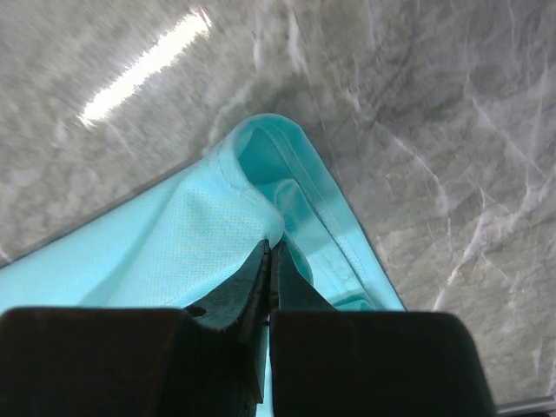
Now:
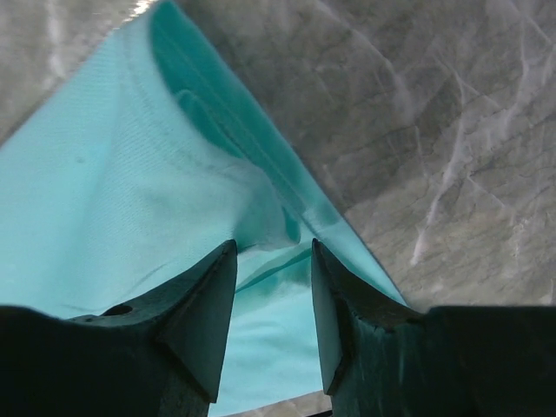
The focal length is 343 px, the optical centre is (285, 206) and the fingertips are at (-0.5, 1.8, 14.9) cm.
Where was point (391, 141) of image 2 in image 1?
[429, 225]
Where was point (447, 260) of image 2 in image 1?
[459, 313]
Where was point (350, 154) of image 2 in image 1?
[398, 231]
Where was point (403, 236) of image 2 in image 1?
[428, 292]
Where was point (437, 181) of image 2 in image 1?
[459, 255]
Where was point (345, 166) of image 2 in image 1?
[393, 238]
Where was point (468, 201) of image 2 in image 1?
[480, 272]
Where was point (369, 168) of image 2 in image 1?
[410, 241]
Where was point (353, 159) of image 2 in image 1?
[399, 234]
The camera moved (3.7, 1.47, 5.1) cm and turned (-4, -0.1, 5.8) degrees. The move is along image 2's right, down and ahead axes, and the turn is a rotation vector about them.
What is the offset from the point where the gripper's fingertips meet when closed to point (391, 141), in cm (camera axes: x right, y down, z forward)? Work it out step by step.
Same point in image 1: (429, 225)
Lens distortion: small
Corrected for the turn = (429, 225) rotated by (4, 0.1, -5.8) degrees = (430, 186)
Parallax in y = 186 − 141 = 45 px
Pixels from centre = 186 − 206 = -20 px
Depth = (focal length × move down − pixels from centre × move ahead) / parallax = (343 × 1.47 − (-20) × 5.1) / 45 = (504.21 − (-102)) / 45 = 606.21 / 45 = 13.5 cm
Right of the camera = (x − centre x) × depth / focal length = (391 − 285) × 13.5 / 343 = 4.2 cm
Down from the camera = (y − centre y) × depth / focal length = (141 − 206) × 13.5 / 343 = -2.6 cm
Offset = (right, down, depth) − fingertips = (4.2, -2.6, 13.5) − (-0.5, 1.8, 14.9) = (4.7, -4.4, -1.4) cm
If I closed now, would that point be between the fingertips? no
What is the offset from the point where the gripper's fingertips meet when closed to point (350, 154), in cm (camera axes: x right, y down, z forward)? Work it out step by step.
Same point in image 1: (398, 231)
Lens distortion: small
Corrected for the turn = (398, 231) rotated by (4, 0.1, -5.8) degrees = (399, 196)
Parallax in x = 399 − 350 = 49 px
Pixels from centre = 399 − 285 = 114 px
Depth = (focal length × move right − pixels from centre × move ahead) / parallax = (343 × 3.7 − 114 × 5.1) / 49 = (1269.1 − 581.4) / 49 = 687.7 / 49 = 14.0 cm
Right of the camera = (x − centre x) × depth / focal length = (350 − 285) × 14.0 / 343 = 2.7 cm
Down from the camera = (y − centre y) × depth / focal length = (154 − 206) × 14.0 / 343 = -2.1 cm
Offset = (right, down, depth) − fingertips = (2.7, -2.1, 14.0) − (-0.5, 1.8, 14.9) = (3.2, -3.9, -0.9) cm
If I closed now, would that point be between the fingertips? no
